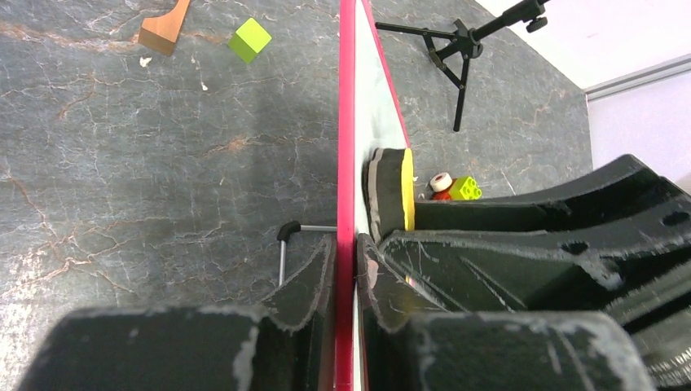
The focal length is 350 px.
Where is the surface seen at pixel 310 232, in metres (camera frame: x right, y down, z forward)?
(-0.040, 0.036, 0.352)

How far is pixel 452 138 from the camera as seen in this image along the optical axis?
20.15 inches

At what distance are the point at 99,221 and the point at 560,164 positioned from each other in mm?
777

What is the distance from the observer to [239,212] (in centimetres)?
31.2

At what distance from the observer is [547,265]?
5.55 inches

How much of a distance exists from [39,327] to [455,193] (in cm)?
40.4

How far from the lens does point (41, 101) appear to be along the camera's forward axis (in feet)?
0.789

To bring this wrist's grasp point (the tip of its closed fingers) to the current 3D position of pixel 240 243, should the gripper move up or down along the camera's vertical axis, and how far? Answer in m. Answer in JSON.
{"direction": "down", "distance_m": 0.022}

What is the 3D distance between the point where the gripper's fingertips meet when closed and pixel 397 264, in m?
0.034

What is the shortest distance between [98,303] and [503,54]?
687 millimetres

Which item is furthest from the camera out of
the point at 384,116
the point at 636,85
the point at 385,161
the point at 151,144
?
the point at 636,85

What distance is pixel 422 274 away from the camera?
0.550 feet

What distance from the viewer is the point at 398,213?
16.4 cm

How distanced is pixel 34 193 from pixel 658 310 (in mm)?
343

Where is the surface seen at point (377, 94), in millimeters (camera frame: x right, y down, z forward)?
(16, -61, 210)

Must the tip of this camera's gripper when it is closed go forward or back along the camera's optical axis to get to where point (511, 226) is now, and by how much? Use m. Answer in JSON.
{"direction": "forward", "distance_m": 0.031}

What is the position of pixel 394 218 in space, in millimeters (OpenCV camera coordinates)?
(20, 10, 165)

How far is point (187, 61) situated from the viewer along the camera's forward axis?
30.2 cm

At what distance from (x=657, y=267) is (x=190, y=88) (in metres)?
0.326

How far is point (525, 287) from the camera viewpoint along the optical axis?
0.151 meters

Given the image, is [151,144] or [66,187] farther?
[151,144]

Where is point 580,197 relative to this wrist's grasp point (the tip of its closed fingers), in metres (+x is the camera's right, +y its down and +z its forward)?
(0.111, -0.018, 0.017)

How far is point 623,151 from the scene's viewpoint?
32.17 inches

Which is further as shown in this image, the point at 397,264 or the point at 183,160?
the point at 183,160

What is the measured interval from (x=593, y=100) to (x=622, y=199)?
898mm

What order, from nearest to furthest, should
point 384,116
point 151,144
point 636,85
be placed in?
point 384,116, point 151,144, point 636,85

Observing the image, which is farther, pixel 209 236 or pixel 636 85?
pixel 636 85
